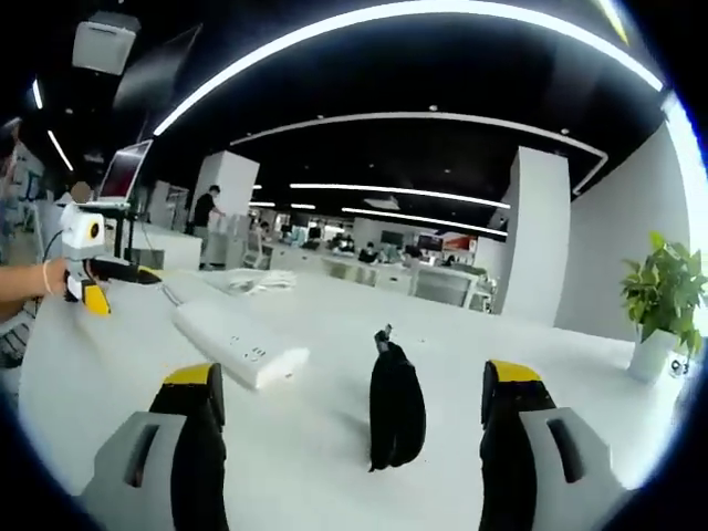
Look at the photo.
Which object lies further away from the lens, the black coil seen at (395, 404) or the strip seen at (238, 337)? the strip
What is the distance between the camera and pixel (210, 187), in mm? 3750 mm
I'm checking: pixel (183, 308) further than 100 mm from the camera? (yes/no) yes
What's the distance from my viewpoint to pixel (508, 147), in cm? 233.5 cm
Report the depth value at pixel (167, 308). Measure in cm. 31.8 cm
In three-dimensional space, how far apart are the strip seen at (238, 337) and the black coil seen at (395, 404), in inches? 8.7 in
